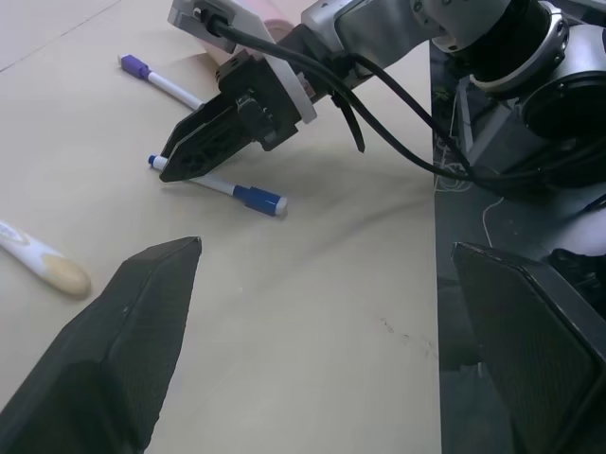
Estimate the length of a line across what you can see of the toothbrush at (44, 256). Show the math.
Real span ≈ 1.6 cm
Endpoints: (34, 273), (50, 247)
Span in the image = √((50 - 34)² + (273 - 247)²) = 31 px
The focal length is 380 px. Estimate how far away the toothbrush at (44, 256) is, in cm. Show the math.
Distance from the camera = focal length × real span / span in the image = 380 × 1.6 / 31 = 19.6 cm
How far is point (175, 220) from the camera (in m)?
0.249
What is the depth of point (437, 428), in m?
0.197
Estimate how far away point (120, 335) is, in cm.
6.0
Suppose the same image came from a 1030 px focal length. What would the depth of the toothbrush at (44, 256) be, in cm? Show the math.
Distance from the camera = focal length × real span / span in the image = 1030 × 1.6 / 31 = 53.2 cm
